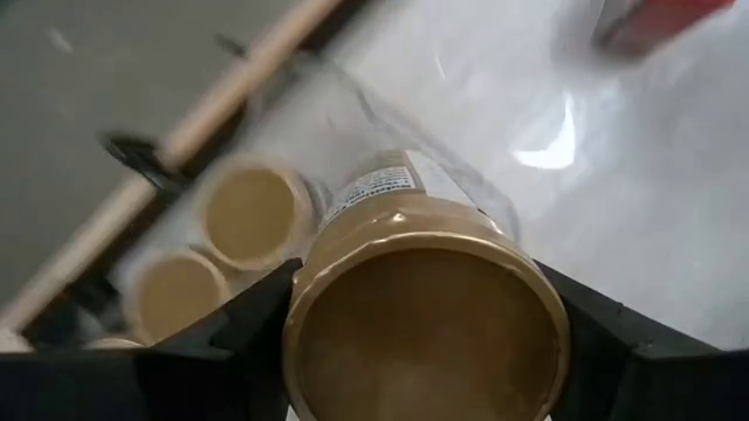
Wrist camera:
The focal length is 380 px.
The tan-lidded jar at pixel (255, 212) has a depth from the camera of 21 cm.
The span of the tan-lidded jar at pixel (255, 212) from edge to edge is 6 cm.
